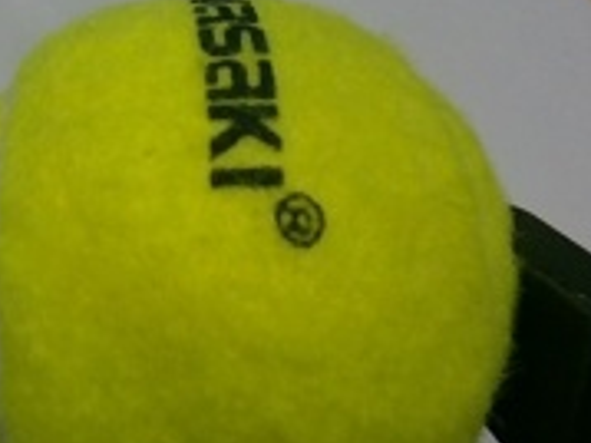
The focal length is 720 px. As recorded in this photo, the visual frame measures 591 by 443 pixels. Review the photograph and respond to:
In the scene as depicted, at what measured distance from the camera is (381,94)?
0.074 m

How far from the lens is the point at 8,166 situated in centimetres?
6.4

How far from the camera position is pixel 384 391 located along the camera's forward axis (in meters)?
0.065

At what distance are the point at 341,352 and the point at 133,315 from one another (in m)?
0.018

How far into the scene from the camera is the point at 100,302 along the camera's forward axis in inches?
2.35

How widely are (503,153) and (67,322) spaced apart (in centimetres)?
25.7

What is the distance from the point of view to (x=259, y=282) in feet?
0.201

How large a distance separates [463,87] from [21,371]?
0.261m

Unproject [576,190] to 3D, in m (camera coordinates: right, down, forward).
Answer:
(0.103, -0.012, 0.299)

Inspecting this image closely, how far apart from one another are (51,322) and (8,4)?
0.766 ft

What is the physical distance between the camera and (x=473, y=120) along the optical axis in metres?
0.296

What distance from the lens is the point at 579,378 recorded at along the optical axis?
80 mm

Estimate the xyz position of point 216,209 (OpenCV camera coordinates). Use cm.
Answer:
(-0.7, -0.1, 6.1)

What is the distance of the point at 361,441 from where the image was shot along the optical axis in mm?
64

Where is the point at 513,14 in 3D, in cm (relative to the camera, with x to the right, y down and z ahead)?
(8.6, -8.4, 31.3)

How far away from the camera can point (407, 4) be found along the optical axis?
11.87 inches
